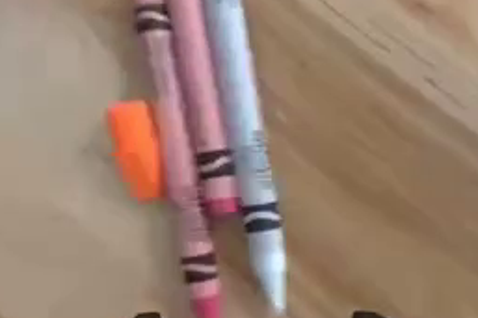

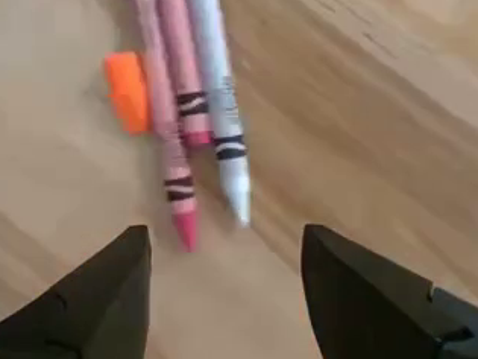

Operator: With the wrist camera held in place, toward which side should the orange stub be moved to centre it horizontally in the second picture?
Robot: right
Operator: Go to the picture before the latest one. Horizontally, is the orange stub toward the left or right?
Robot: left
